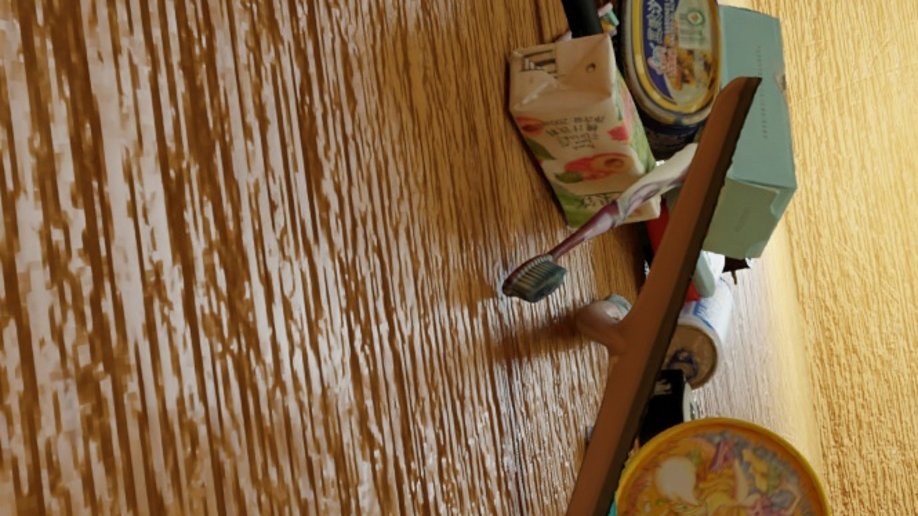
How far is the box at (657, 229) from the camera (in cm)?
95.2
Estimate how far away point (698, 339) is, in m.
0.89
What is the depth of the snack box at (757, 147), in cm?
86.7
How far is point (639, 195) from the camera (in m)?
0.61
